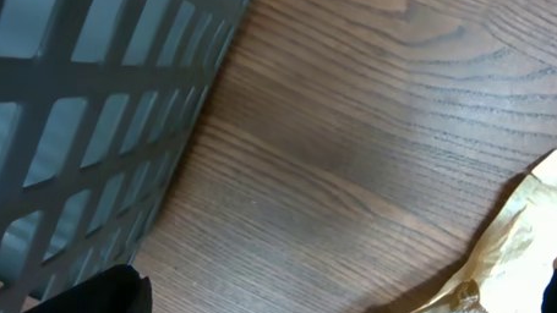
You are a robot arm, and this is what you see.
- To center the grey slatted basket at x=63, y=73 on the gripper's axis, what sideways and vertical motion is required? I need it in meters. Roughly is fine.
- Left by 0.06 meters, up by 0.05 meters
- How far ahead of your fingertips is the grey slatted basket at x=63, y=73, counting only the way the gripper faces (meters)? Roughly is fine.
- 0.02 meters
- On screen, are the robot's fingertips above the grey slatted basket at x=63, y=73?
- No
